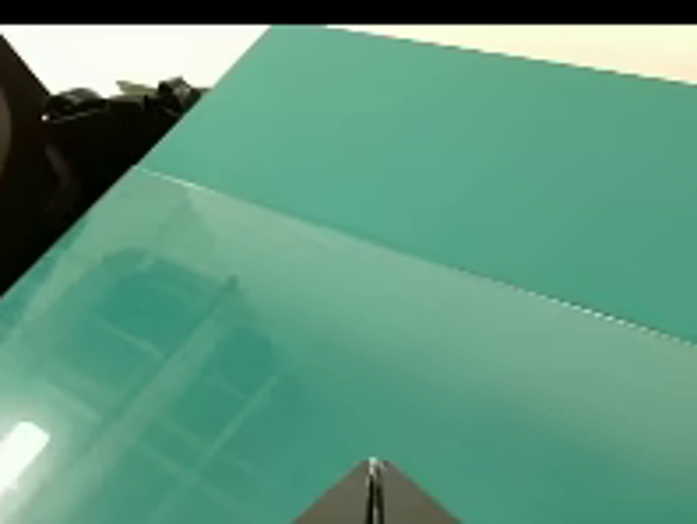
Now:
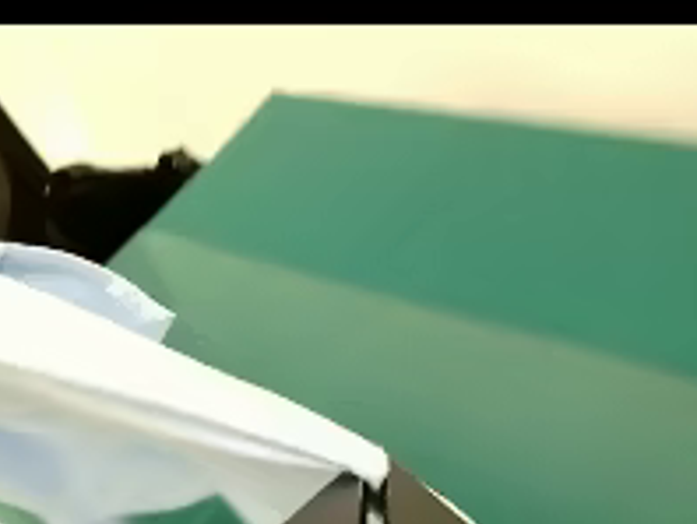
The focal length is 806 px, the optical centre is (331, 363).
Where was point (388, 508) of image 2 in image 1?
on the gripper
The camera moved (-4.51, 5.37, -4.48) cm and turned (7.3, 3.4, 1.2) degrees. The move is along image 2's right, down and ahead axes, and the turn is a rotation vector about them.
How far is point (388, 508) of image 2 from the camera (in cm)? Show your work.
In image 1: it moves with the camera, so can't triangulate
Depth by eye ≈ 14.4 cm
